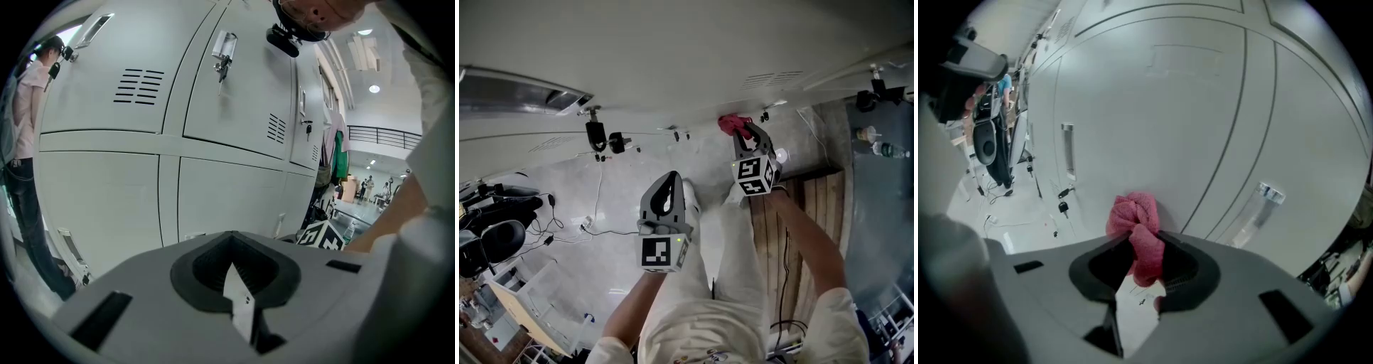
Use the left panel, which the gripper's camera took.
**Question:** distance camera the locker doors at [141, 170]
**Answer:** about 13.1 cm

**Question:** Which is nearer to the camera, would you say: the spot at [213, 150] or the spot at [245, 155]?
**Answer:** the spot at [213, 150]

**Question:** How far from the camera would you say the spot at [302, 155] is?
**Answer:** about 32.7 cm

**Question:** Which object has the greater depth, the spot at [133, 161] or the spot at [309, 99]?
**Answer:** the spot at [309, 99]

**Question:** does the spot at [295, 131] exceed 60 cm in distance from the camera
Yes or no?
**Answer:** no

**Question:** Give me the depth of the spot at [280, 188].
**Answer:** about 29.8 cm

